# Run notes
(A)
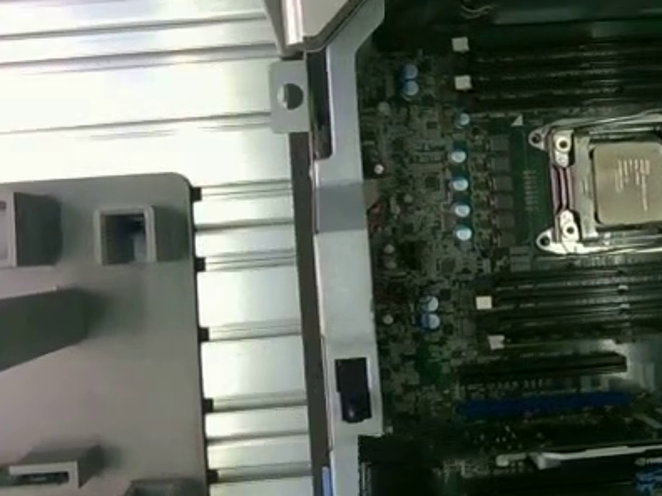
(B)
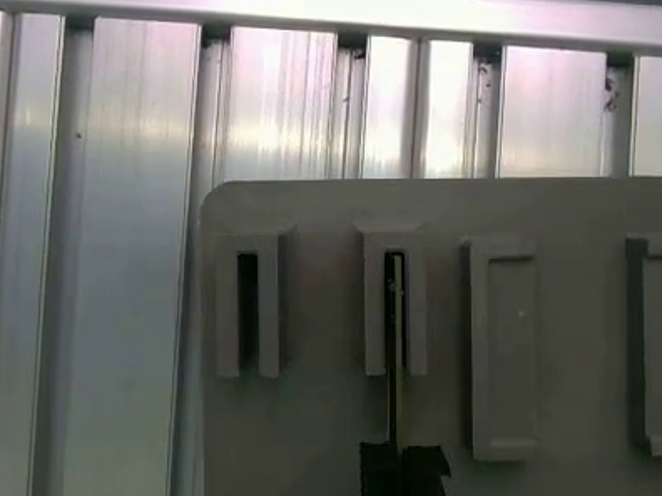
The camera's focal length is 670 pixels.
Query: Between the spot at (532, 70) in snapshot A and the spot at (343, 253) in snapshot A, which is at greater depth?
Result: spot at (532, 70) in snapshot A
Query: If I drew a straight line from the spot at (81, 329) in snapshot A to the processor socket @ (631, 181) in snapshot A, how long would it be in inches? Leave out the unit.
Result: 12.1
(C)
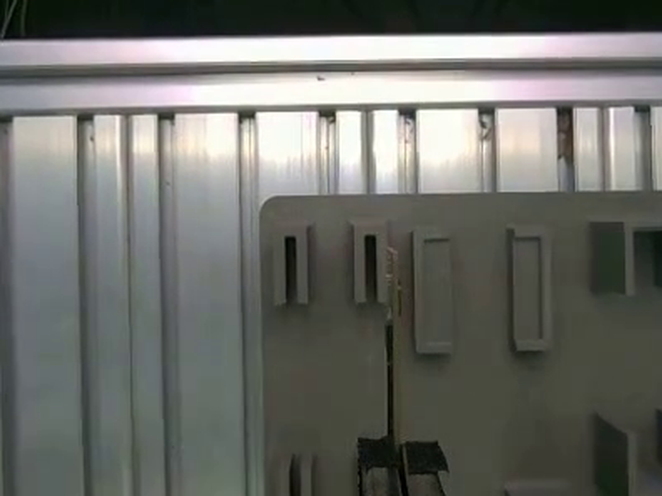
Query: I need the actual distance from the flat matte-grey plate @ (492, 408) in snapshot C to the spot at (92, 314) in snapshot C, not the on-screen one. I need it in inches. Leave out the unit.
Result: 7.9
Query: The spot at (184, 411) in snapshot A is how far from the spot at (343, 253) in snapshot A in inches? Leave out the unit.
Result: 8.2
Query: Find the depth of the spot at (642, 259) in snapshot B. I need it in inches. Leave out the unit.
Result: 7.0
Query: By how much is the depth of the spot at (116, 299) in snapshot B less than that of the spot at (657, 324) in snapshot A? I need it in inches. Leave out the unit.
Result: 6.3
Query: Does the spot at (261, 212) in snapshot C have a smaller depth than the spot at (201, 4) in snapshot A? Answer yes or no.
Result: Yes.
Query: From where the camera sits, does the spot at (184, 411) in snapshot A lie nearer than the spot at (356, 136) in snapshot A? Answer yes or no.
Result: No.
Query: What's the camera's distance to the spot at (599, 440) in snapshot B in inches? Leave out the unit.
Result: 7.3
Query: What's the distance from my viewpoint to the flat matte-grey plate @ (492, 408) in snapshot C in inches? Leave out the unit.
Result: 12.8
